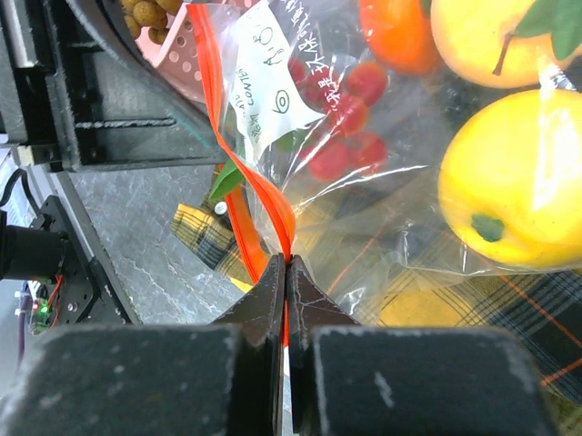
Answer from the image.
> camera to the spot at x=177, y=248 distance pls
~0.350 metres
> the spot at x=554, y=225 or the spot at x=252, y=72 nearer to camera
the spot at x=554, y=225
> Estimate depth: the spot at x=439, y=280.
~0.212 metres
